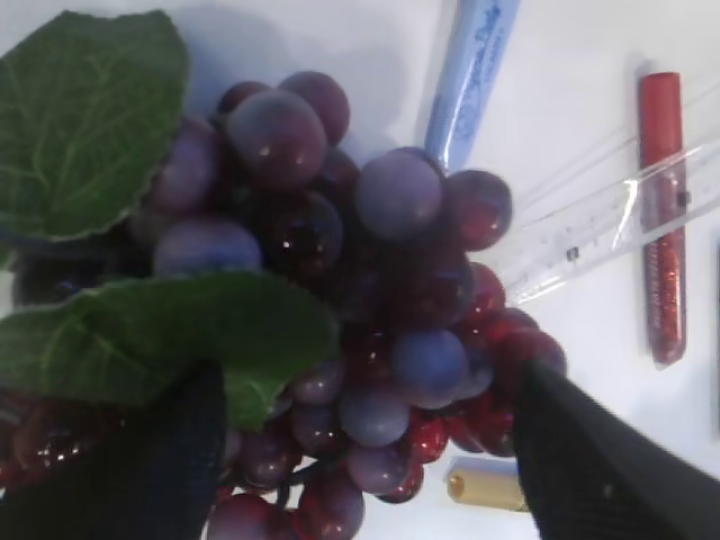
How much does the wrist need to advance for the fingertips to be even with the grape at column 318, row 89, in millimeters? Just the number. 29
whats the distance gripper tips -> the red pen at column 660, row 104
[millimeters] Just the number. 154
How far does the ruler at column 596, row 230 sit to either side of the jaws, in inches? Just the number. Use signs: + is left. -3.4
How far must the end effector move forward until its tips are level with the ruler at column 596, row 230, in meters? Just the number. 0.099
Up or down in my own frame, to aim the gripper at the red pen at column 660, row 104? up
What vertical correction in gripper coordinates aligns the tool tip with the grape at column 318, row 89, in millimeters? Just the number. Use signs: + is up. 62
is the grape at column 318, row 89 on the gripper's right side No
